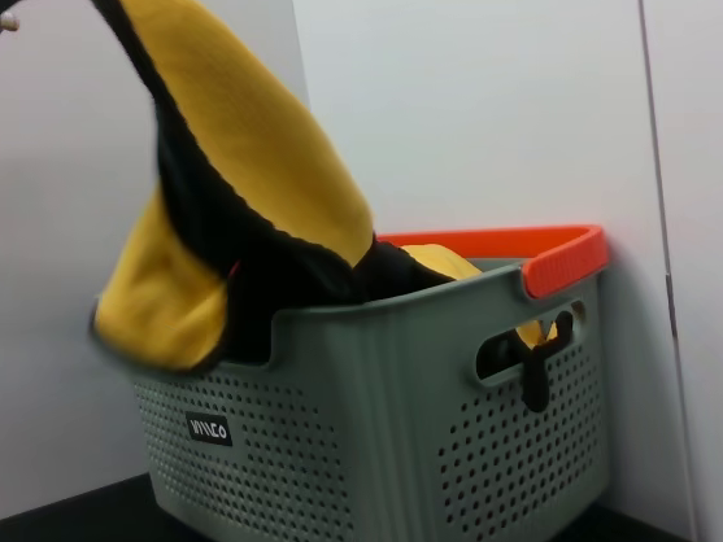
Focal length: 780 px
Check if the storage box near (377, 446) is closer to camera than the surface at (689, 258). yes
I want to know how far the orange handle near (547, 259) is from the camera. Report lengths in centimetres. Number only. 47.8
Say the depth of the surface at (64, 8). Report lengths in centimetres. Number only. 70.6
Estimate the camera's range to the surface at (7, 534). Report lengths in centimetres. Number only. 65.1
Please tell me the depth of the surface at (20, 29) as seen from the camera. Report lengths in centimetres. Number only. 68.9
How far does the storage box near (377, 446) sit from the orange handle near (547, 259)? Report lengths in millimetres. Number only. 154
